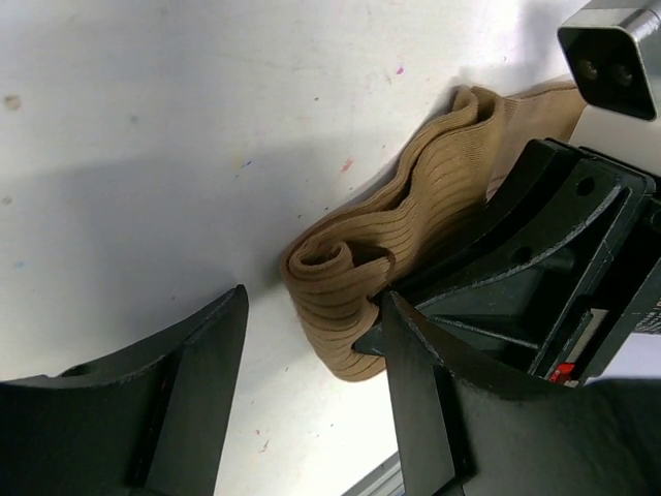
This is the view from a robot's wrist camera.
The tan-brown ribbed fabric sock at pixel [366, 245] lies to the gripper's right.
The approach depth from the fingertips to the tan-brown ribbed fabric sock is about 0.03 m.
